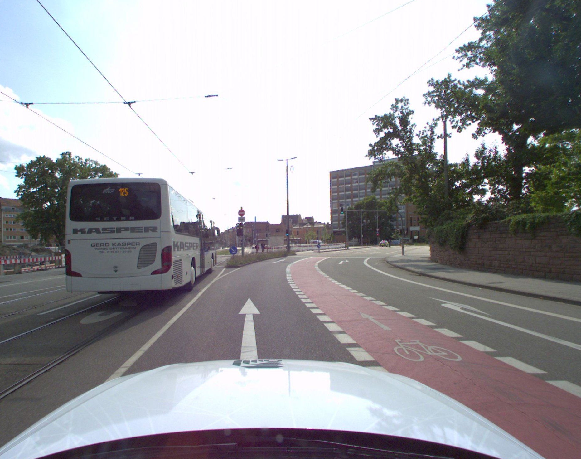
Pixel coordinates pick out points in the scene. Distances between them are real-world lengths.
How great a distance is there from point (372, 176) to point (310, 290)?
86.1 feet

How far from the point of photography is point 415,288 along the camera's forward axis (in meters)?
11.2

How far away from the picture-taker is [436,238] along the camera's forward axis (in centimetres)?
2261

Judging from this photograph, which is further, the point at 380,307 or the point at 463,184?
the point at 463,184

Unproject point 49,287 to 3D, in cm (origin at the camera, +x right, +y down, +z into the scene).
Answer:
(-958, 227, 1078)

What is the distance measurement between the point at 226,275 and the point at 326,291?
6826 millimetres

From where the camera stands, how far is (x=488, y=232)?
1608 cm

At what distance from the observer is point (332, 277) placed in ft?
48.1

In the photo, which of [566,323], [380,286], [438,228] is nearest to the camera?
[566,323]

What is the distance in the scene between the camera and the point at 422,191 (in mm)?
33079

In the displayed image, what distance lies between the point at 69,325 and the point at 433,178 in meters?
30.1

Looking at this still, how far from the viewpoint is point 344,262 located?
25810mm

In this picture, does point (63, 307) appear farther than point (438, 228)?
No

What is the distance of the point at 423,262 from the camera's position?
76.6 feet

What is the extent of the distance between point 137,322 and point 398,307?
597 centimetres

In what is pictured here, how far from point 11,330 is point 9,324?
0.56m

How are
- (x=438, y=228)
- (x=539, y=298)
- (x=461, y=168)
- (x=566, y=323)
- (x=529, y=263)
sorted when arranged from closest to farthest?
(x=566, y=323) < (x=539, y=298) < (x=529, y=263) < (x=438, y=228) < (x=461, y=168)

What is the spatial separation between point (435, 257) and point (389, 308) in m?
18.6

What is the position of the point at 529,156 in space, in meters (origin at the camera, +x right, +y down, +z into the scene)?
(17.62, -5.33, 25.54)

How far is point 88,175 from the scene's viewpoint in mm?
6212

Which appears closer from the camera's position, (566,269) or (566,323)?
(566,323)

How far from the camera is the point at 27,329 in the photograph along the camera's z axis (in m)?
4.97

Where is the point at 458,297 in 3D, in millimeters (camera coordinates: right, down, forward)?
(4817, 1989, 9457)
